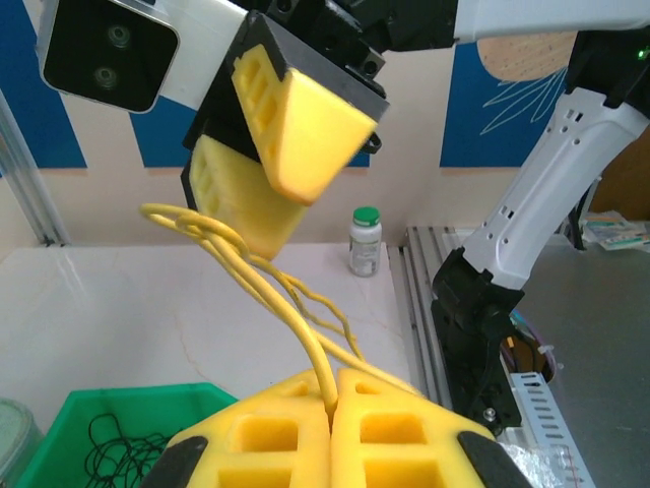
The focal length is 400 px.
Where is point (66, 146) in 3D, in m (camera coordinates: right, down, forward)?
(-0.475, -0.177, 0.725)

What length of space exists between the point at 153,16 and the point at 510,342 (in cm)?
52.8

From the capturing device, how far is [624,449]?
413 millimetres

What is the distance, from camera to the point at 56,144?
2.372ft

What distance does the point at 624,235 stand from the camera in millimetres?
698

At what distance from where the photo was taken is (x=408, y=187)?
73.3 centimetres

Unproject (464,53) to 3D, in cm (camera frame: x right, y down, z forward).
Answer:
(21.1, -28.8, 60.2)

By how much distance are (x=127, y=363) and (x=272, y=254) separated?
48.0 cm

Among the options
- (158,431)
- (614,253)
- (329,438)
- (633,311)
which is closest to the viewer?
(329,438)

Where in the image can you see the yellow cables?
[265,295]

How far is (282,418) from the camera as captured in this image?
0.231 ft

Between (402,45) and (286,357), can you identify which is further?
(286,357)

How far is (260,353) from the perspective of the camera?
1.743 ft

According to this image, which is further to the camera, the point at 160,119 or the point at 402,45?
the point at 160,119

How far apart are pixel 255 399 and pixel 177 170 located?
73.0 cm

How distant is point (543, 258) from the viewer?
0.683 meters

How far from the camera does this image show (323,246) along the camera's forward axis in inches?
28.81

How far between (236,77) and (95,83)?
0.197ft
